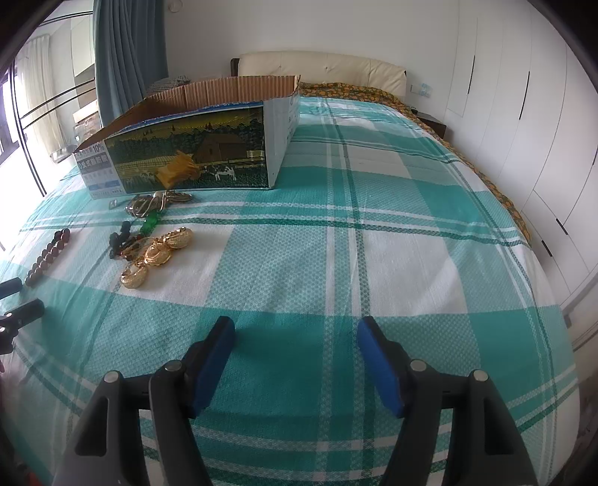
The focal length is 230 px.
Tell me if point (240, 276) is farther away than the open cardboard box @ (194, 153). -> nope
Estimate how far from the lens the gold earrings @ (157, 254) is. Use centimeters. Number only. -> 14.8
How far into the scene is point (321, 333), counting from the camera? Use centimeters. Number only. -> 12.1
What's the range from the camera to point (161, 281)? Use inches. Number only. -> 5.6
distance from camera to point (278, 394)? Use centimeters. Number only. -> 9.9
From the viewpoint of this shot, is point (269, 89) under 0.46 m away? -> yep
